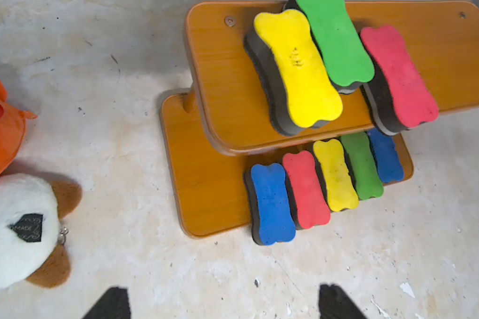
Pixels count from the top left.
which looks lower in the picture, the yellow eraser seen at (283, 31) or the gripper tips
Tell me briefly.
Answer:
In the picture, the gripper tips appear lower than the yellow eraser seen at (283, 31).
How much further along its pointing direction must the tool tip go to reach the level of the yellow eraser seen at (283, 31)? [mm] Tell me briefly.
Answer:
About 132 millimeters, forward only.
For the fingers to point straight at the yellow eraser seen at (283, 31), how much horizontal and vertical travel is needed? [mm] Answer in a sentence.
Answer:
Jog 32 millimeters right and 48 millimeters up.
